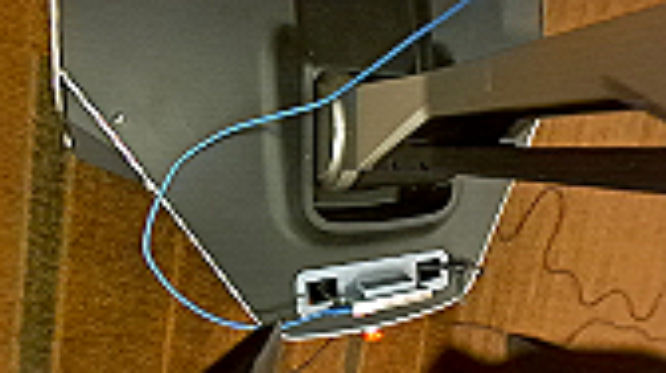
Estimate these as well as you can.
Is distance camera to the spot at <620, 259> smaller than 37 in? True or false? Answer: false
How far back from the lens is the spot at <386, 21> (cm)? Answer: 47.7 cm
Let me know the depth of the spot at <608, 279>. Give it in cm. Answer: 124.7 cm
